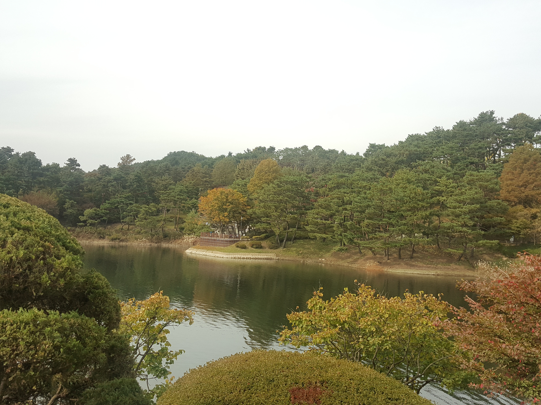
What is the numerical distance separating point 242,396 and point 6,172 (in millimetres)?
57980

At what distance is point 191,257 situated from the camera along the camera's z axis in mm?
37575

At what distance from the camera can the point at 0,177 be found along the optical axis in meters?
48.1

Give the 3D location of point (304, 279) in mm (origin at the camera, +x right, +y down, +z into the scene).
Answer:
(2467, 5617, 27313)

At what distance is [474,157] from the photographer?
4723 centimetres

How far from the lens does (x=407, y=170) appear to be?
41.9 m

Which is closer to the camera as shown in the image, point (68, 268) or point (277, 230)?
point (68, 268)

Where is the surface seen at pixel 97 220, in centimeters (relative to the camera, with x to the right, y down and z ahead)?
(-2238, 238, 4885)

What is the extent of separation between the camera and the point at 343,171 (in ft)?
179

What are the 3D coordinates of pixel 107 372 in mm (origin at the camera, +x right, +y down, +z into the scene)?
(-2655, 2774, 6147)

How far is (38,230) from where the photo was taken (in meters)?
5.80

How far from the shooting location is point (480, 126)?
52.1 m

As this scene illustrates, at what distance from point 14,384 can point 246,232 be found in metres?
42.4

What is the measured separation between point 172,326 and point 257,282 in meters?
11.1

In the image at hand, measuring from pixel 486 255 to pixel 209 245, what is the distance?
27494mm

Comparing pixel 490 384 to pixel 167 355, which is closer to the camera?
pixel 490 384

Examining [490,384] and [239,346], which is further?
[239,346]

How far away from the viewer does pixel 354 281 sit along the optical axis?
26528mm

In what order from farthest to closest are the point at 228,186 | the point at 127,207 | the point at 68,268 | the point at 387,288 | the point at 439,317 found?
1. the point at 228,186
2. the point at 127,207
3. the point at 387,288
4. the point at 439,317
5. the point at 68,268

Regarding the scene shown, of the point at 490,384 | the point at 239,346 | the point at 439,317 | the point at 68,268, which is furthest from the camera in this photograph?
the point at 239,346

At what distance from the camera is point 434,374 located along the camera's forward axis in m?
9.28

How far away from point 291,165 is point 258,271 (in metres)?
49.3

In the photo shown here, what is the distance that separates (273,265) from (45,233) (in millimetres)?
29061
